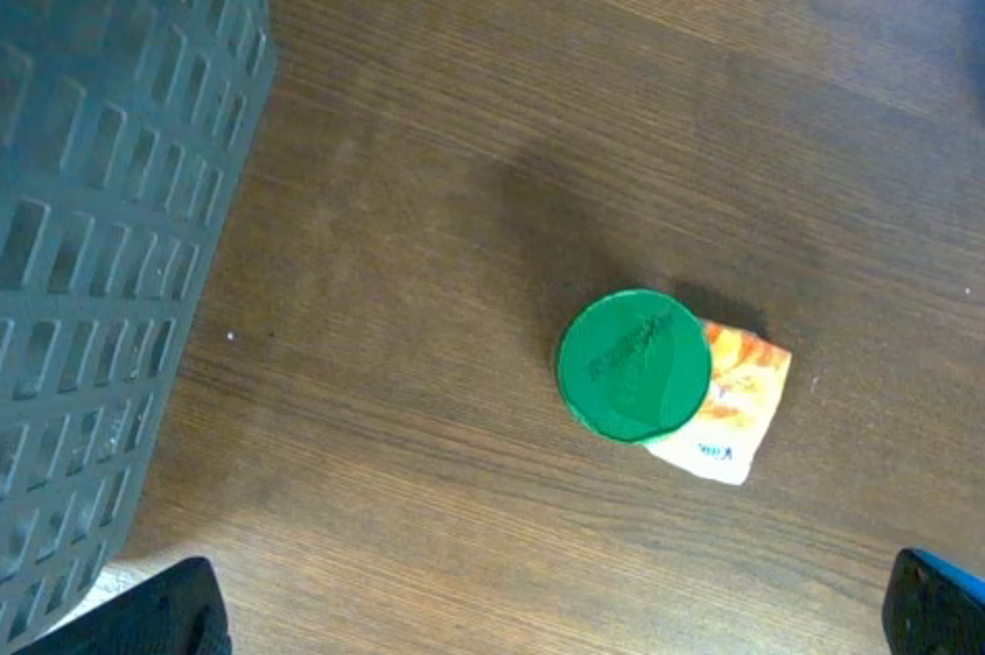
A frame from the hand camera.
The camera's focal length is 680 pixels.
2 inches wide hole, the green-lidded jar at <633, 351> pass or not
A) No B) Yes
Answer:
A)
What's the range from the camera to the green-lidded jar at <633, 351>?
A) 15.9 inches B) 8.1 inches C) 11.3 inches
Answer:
C)
